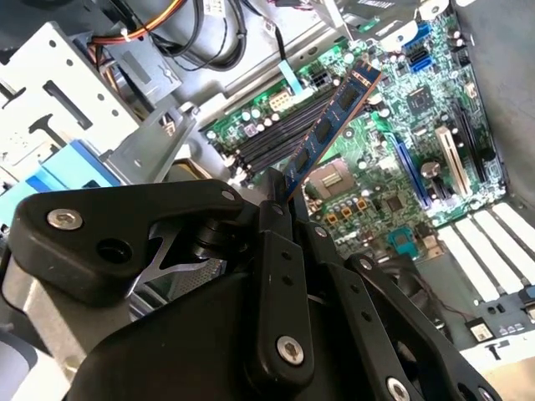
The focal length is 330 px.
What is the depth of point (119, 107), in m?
0.175
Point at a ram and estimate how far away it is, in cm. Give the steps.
Location: (334, 116)
Edge pixels: (287, 187), (371, 66)
Apparent size = sqrt((371 - 287)^2 + (187 - 66)^2) = 147 px
True size: about 5.7 cm
Distance from the camera = focal length * true size / apparent size = 330 * 5.7 / 147 = 12.8 cm
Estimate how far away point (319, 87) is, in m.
0.305
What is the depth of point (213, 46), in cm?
30.1
